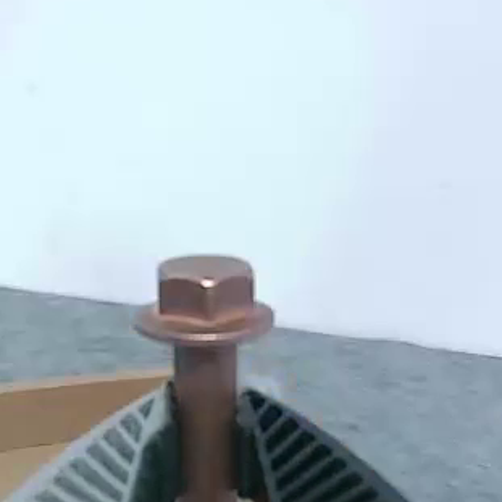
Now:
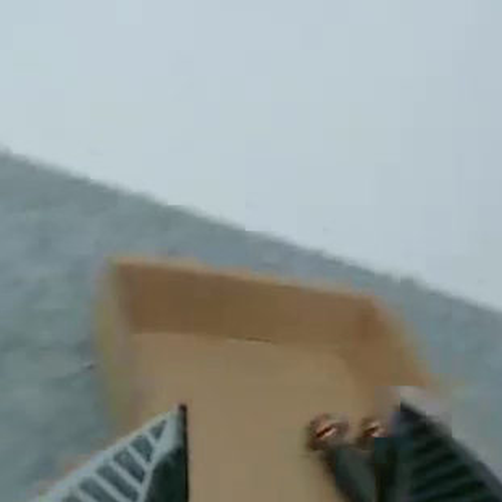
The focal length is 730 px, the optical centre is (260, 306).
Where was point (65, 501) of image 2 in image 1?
on the gripper
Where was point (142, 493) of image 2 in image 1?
on the gripper
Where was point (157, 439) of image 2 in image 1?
on the gripper
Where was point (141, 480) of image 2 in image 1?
on the gripper
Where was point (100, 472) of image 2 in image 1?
on the gripper
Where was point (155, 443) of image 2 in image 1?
on the gripper
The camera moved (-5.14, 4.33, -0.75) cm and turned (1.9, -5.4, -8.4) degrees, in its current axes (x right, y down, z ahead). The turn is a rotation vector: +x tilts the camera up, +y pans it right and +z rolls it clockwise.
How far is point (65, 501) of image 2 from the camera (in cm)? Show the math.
In image 1: it moves with the camera, so can't triangulate
Depth by eye ~ 9.6 cm
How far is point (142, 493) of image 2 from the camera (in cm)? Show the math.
In image 1: it moves with the camera, so can't triangulate
Depth by eye ~ 9.9 cm
